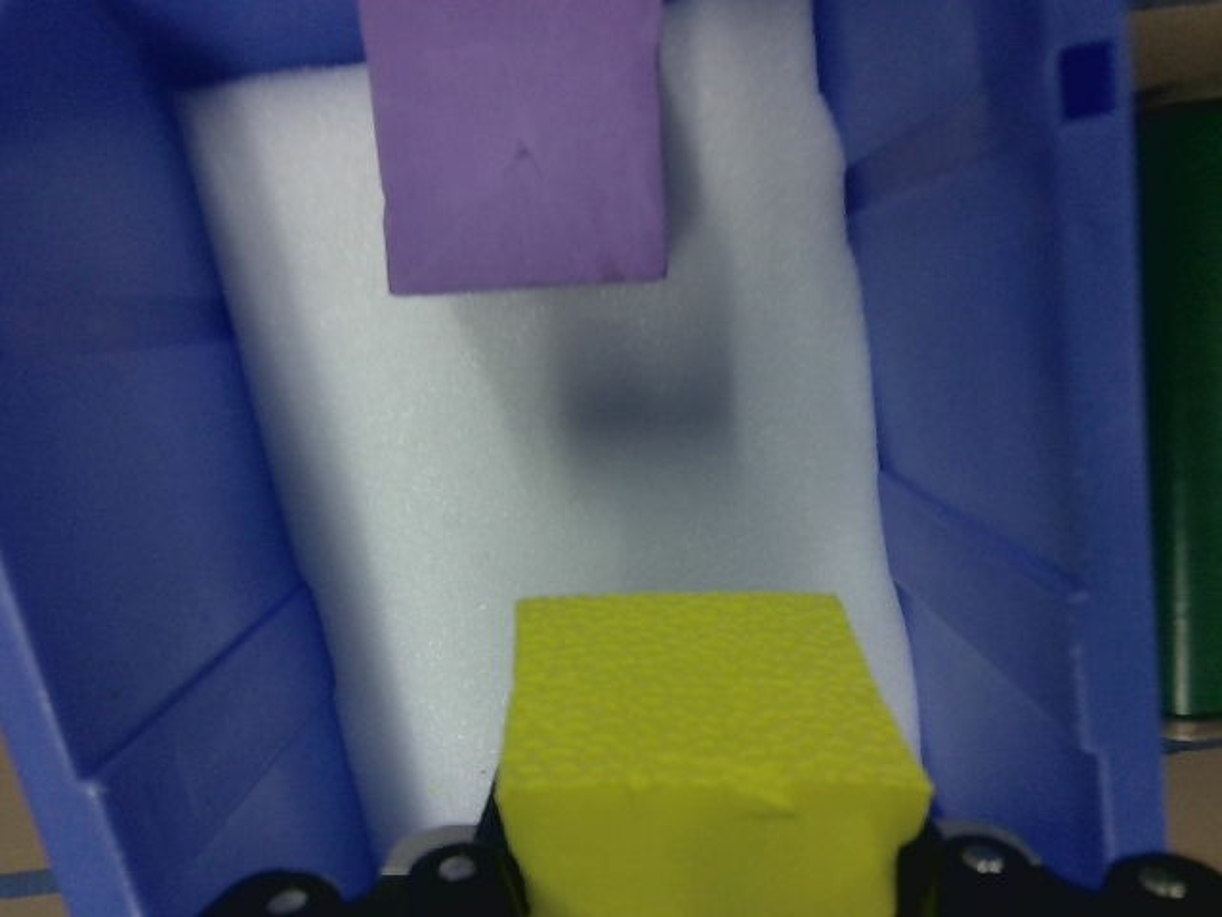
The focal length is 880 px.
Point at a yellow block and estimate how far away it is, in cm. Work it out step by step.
Location: (711, 763)
Edge pixels: (505, 755), (911, 755)
Size in pixels = 911 - 505 = 406 px
Real size ≈ 5.5 cm
Depth = focal length × real size / size in pixels = 880 × 5.5 / 406 = 11.9 cm
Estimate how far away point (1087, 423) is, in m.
0.140
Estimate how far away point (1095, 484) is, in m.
0.142
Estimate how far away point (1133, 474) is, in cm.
14.1
